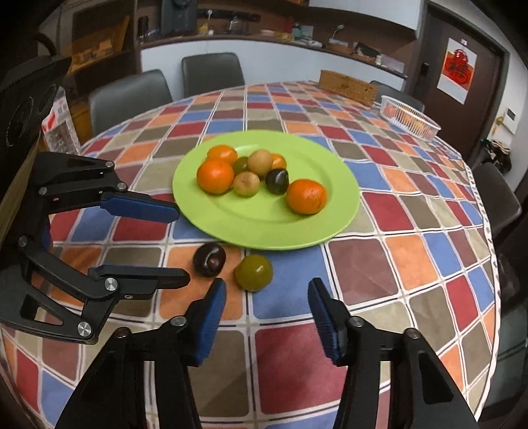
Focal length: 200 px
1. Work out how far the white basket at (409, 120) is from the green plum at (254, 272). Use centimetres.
74.9 centimetres.
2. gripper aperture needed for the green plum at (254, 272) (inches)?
1.2 inches.
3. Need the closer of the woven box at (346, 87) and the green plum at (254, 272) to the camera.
The green plum.
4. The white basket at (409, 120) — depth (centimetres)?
51.2 centimetres.
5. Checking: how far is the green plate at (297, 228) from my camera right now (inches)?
7.3 inches.
